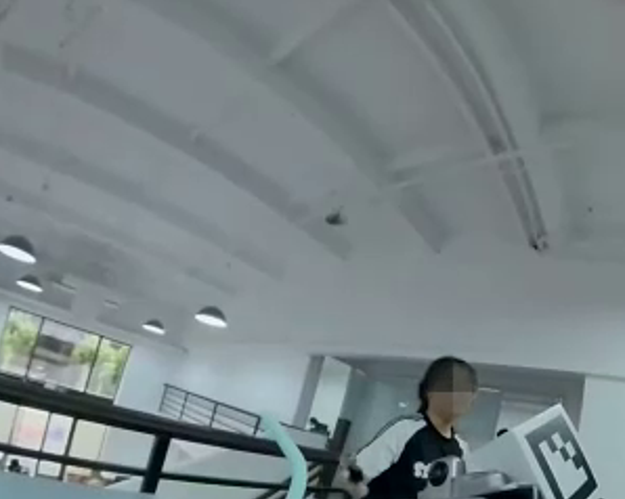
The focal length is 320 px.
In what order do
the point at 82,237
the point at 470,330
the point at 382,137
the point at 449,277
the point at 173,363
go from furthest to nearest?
the point at 173,363 → the point at 82,237 → the point at 449,277 → the point at 470,330 → the point at 382,137

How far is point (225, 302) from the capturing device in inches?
274.38

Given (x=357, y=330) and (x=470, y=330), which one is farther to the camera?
(x=357, y=330)

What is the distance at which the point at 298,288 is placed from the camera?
19.624 feet

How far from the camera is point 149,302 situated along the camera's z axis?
6665 mm

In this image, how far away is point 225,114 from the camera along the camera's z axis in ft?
11.150

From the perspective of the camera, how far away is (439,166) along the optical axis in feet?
11.315

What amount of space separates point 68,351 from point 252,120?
20.092 ft

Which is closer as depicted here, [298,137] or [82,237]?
[298,137]

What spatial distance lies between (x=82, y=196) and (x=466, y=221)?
5.457m

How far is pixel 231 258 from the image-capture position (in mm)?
5634

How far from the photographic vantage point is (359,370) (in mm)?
5937

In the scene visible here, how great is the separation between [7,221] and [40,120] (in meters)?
3.010

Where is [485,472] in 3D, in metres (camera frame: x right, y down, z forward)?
(0.112, 0.119, 0.154)

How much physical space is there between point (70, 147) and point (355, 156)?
3.666 metres

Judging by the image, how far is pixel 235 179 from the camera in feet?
13.184

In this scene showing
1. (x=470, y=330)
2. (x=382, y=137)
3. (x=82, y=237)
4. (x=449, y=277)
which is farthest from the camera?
(x=82, y=237)

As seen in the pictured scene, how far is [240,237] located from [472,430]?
4912 millimetres

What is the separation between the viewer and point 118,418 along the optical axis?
2.876 ft

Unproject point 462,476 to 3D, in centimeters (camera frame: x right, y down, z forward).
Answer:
(10.4, 13.1, 16.5)

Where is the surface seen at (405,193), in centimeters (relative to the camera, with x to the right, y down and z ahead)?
(103.7, -63.7, 380.2)

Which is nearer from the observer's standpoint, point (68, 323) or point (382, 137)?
point (382, 137)

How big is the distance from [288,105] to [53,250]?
18.853 ft
